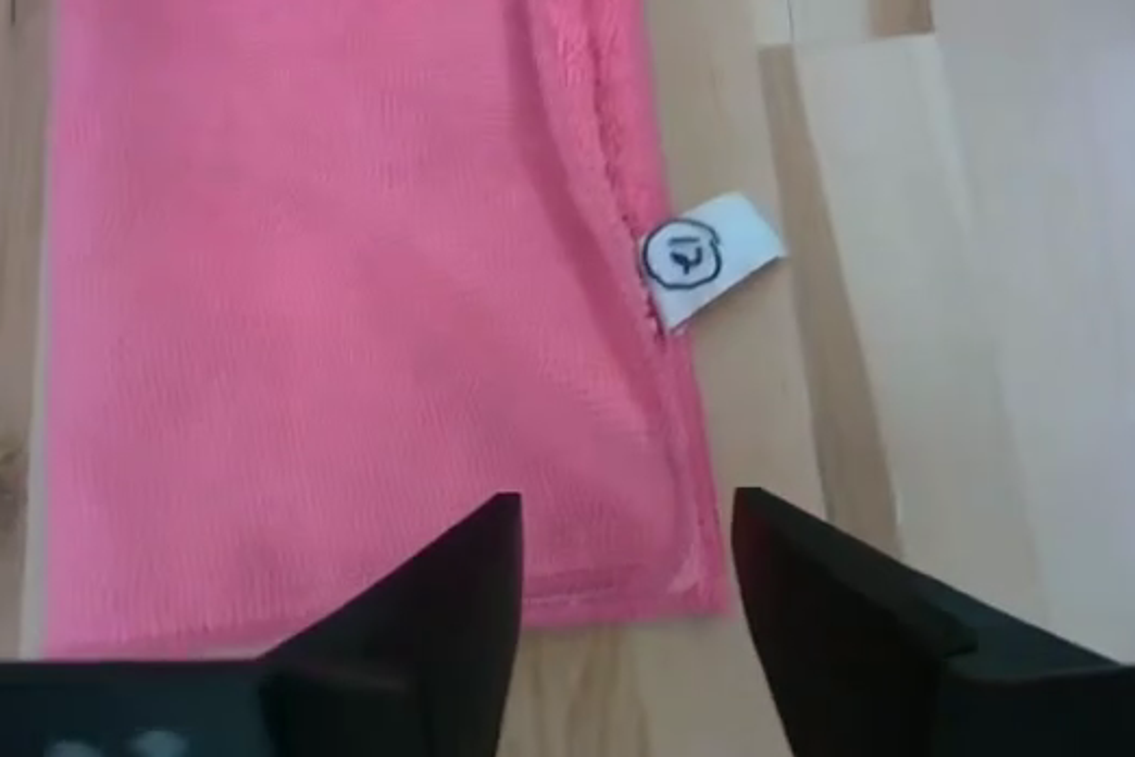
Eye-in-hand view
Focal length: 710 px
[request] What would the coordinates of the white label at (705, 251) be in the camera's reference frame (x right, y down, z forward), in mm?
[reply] (32, -33, 155)
